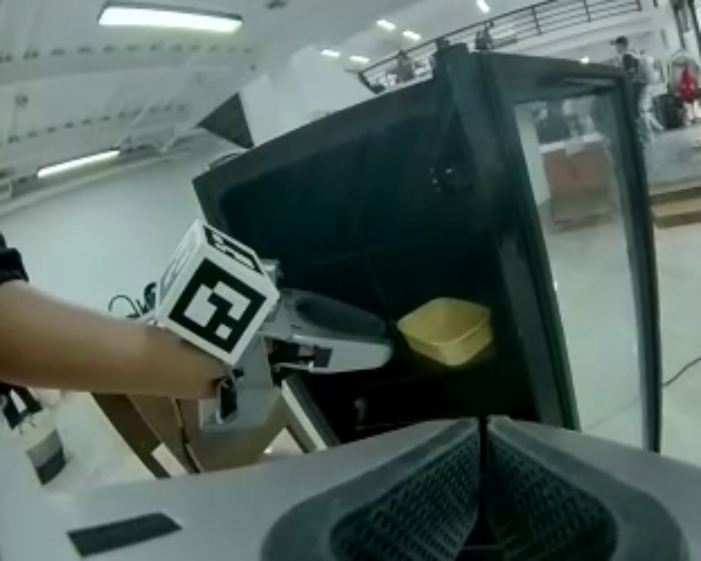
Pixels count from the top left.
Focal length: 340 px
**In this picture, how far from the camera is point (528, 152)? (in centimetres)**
Close to 25.7 centimetres.

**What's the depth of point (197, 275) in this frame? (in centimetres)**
About 24.7 centimetres.

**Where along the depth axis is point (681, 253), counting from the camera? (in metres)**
The depth is 1.474 metres.

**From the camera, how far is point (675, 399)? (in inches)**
It's about 31.4 inches away.

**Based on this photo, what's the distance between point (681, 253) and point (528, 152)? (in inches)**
Approximately 89.1 inches.

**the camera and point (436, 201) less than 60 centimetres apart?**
yes

